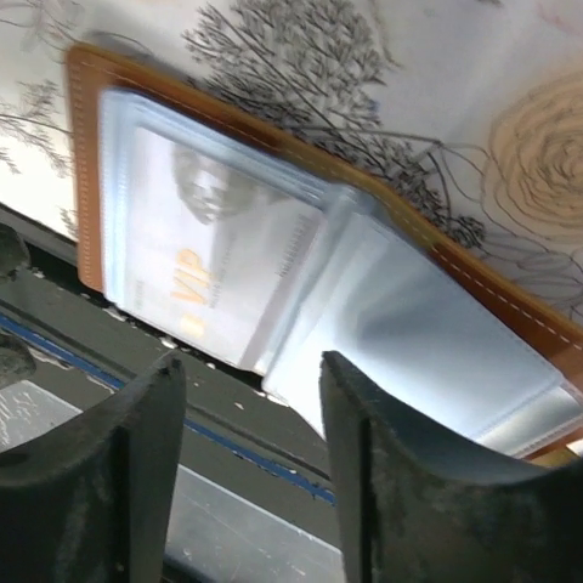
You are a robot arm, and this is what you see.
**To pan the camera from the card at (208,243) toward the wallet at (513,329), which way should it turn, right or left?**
right

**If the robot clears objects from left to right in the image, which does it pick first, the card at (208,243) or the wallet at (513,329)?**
the card

